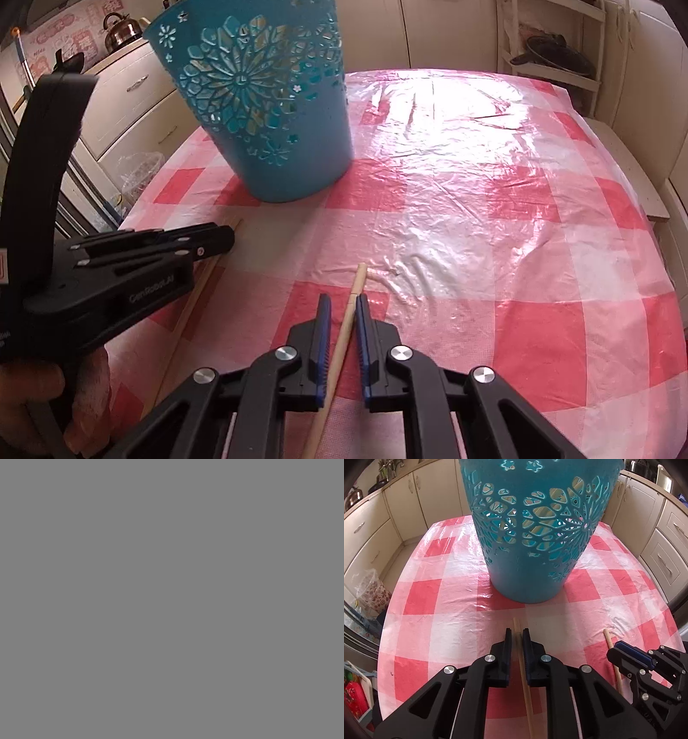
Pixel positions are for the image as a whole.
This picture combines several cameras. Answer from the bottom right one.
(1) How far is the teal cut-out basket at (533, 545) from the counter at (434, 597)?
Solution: 13.9 cm
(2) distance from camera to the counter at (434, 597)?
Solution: 15.0 cm
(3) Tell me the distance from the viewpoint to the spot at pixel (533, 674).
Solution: 6.8 cm
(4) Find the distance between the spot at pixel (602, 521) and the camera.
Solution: 74.3 cm
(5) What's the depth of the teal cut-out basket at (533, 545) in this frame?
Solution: 8.1 cm
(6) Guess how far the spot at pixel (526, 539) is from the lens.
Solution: 7.7 cm
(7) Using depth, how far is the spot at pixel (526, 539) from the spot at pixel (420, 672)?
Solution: 15.8 cm
